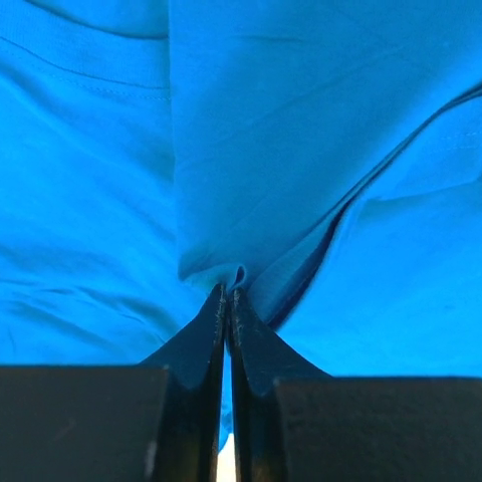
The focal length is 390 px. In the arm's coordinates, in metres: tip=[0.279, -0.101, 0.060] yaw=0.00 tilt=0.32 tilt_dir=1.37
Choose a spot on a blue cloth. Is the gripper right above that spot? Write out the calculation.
Blue cloth: at (119, 156)
Where the gripper would land: (222, 237)
Offset right in the image ≈ -0.044 m
Offset up in the image ≈ 0.040 m
Image right, in the arm's axes = (cos(yaw), sin(yaw)) = (cos(0.00), sin(0.00)) = (1.000, 0.000)
Image up, in the arm's axes = (-sin(yaw), cos(yaw)) = (0.000, 1.000)
Move = offset right · image right + offset up · image up = -0.044 · (1.000, 0.000) + 0.040 · (0.000, 1.000) = (-0.044, 0.040) m
Target = tip + move = (0.279, -0.101) + (-0.044, 0.040) = (0.235, -0.061) m
Length of the move = √((-0.044)² + 0.040²) = 0.059 m
Lined up (within 0.02 m)? 0.059 ≥ 0.02, so no
